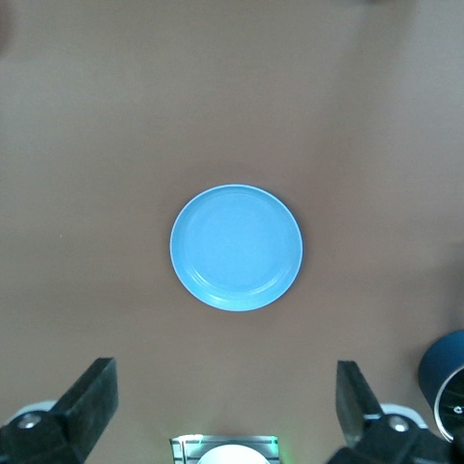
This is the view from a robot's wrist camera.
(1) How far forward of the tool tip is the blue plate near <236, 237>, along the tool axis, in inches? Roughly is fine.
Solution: 16 in more.
